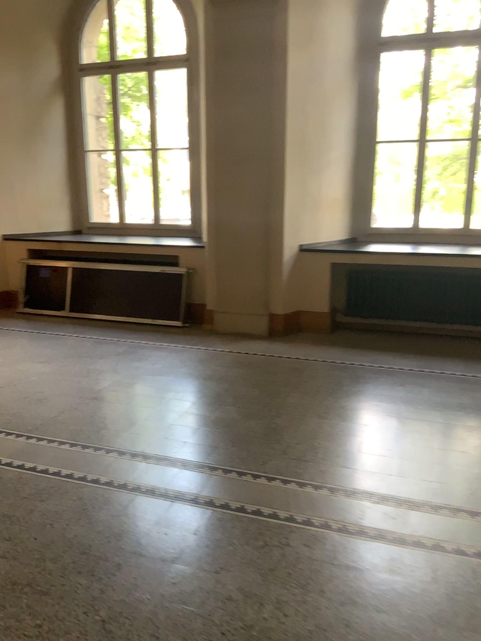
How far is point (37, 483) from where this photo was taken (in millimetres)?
2748

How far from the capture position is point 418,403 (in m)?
3.79

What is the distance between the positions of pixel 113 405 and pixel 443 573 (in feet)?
7.84

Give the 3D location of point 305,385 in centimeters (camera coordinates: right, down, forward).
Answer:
(51, 56, 416)

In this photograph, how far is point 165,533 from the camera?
235 centimetres

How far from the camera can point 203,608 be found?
1.94 m

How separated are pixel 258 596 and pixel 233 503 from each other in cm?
61

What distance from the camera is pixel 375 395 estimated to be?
3941mm

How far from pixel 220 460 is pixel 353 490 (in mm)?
748

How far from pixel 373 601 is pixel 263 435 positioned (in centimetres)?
141

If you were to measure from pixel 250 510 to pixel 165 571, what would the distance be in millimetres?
537

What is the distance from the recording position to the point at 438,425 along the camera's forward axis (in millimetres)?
3422

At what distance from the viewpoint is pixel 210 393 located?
13.1 feet

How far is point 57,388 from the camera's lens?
13.3 ft

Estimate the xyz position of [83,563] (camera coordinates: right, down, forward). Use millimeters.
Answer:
(-631, 1006, 2154)

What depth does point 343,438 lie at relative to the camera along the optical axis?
3.27 m

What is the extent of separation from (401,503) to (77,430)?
1.96 metres

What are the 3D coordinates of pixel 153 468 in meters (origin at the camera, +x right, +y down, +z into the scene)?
(-0.47, 0.84, 2.91)
